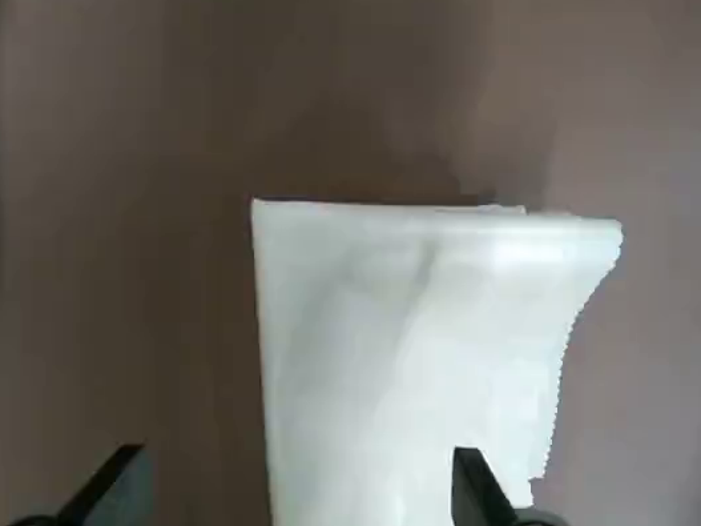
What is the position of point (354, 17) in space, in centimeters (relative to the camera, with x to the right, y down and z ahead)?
(0.2, -12.6, 27.2)

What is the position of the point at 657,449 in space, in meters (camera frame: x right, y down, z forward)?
(0.299, 0.182, 0.503)

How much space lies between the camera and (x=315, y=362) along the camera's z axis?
0.288 meters

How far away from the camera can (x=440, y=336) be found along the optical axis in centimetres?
31.1

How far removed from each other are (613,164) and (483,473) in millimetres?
331

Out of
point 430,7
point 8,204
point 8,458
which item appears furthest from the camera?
point 430,7

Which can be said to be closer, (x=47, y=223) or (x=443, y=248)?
(x=47, y=223)

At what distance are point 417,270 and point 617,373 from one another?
10.61 inches

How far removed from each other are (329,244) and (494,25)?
0.166m

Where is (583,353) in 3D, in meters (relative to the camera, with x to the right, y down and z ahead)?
(0.188, 0.074, 0.420)

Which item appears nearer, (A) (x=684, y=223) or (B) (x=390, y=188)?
(B) (x=390, y=188)

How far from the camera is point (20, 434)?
0.244 metres

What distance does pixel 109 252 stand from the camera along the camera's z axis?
243 millimetres

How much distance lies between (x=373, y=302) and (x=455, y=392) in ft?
0.311

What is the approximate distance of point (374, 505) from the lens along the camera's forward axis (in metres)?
0.324

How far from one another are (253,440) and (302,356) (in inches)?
2.56

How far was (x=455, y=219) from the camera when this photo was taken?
0.893ft

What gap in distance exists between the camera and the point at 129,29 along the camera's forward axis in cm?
22.7

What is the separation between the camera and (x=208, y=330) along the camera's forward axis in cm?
27.3

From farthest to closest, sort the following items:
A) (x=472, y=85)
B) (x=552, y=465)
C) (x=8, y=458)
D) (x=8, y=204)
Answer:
(x=552, y=465), (x=472, y=85), (x=8, y=458), (x=8, y=204)

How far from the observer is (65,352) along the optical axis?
0.802 ft

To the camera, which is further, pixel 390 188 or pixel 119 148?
pixel 390 188

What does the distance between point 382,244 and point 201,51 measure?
5.03 inches
